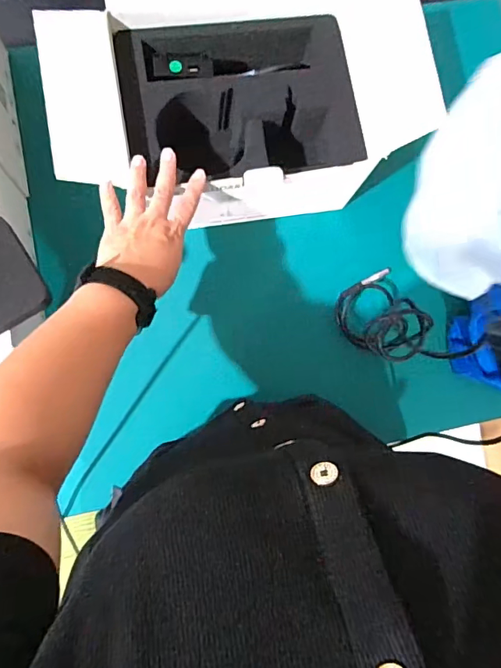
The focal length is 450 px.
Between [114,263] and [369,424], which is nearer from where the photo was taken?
[114,263]

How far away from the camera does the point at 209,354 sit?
56.3 centimetres

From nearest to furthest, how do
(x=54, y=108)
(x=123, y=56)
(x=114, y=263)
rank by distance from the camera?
1. (x=114, y=263)
2. (x=54, y=108)
3. (x=123, y=56)

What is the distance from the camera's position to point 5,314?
40.2 cm

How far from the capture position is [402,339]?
0.560 meters

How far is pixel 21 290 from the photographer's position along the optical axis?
40.0 cm

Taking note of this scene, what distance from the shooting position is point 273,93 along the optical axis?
523mm

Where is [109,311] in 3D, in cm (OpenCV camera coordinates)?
(-10.6, -1.6, 33.5)

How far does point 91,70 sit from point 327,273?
0.358 metres

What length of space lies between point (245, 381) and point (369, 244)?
244 mm

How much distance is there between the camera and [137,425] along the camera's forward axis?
540 millimetres

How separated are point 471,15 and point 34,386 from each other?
78.4 centimetres

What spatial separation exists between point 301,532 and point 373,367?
30.0 centimetres

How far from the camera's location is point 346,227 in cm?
60.5

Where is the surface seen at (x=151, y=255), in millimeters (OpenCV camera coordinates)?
(-88, -69, 398)

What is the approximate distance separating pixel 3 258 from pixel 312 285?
14.51 inches

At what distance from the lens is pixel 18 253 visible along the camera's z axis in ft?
1.321

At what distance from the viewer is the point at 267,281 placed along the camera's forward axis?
23.65 inches

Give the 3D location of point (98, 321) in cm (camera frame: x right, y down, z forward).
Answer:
(-11.0, -0.9, 32.4)

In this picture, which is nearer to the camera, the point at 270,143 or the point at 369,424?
the point at 270,143

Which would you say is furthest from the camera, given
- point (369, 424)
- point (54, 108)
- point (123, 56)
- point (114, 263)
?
point (369, 424)

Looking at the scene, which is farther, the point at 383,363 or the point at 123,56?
the point at 383,363

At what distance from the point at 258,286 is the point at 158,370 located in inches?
6.72
